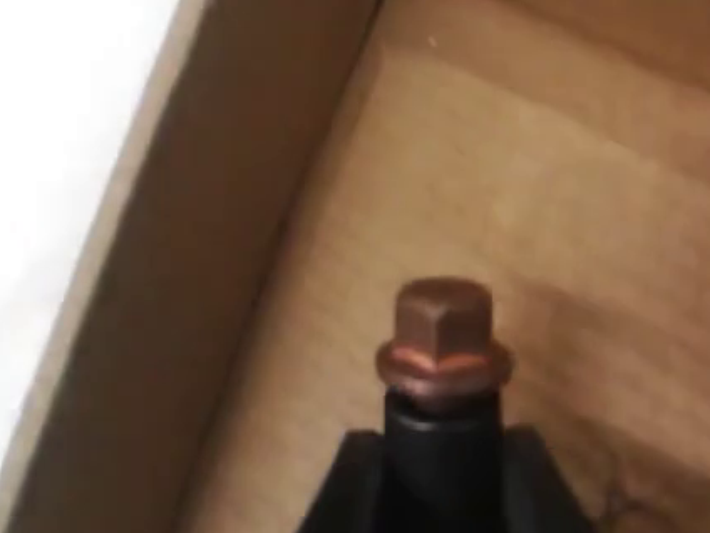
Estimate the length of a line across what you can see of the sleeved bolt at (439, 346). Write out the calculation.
Real span ≈ 1.6 cm
Edge pixels: (421, 279), (456, 405)
Apparent span = √((456 - 421)² + (405 - 279)²) = 131 px
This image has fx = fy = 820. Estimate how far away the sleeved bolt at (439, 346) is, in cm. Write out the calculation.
Depth = focal length × real span / apparent span = 820 × 1.6 / 131 = 10.0 cm
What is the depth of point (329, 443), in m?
0.153
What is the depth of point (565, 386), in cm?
14.3
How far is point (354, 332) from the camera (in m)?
0.155
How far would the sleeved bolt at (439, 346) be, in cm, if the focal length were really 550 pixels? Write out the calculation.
Depth = focal length × real span / apparent span = 550 × 1.6 / 131 = 6.7 cm
